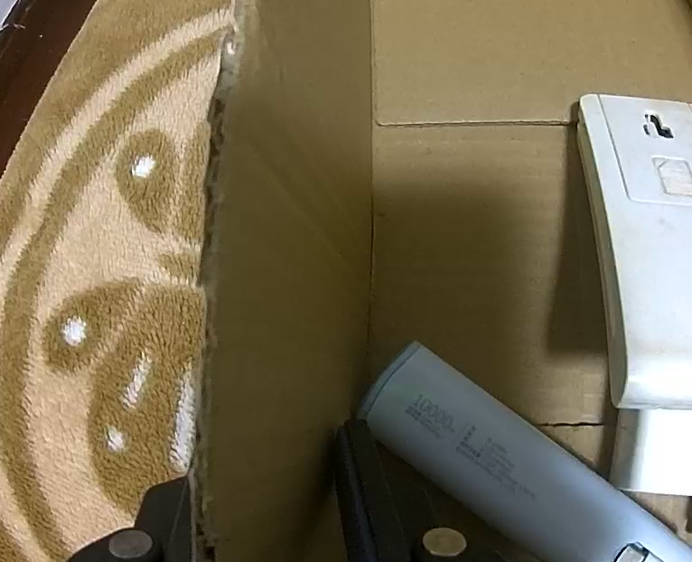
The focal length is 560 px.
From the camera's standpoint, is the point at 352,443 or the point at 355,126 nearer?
the point at 352,443

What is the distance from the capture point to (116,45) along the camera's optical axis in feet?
0.836

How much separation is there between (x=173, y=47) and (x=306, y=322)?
19.7 cm

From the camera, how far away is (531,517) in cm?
12.6

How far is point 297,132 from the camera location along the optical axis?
0.102 meters

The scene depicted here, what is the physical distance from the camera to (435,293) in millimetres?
168

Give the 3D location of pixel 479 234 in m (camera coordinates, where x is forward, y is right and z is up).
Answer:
(0.170, 0.042, 0.014)

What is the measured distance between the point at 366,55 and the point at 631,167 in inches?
3.80

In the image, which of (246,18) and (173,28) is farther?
(173,28)

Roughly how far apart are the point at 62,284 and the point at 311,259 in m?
0.159

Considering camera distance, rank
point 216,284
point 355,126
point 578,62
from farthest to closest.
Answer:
point 578,62
point 355,126
point 216,284

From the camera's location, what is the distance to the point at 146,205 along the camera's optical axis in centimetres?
21.8

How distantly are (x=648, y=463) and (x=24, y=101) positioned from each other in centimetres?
112.4

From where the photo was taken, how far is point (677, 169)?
0.135 metres

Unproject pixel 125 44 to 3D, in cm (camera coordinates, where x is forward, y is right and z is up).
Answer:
(25.3, -11.1, 12.3)

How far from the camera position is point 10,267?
9.13 inches

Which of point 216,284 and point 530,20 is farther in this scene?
point 530,20

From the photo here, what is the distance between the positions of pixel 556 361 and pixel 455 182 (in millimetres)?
64

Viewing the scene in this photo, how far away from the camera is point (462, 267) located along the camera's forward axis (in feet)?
0.553

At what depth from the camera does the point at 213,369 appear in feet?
0.222

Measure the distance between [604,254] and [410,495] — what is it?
79mm

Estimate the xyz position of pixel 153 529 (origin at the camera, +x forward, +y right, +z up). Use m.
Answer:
(0.078, -0.030, -0.040)

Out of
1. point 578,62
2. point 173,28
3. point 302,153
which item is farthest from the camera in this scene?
point 173,28
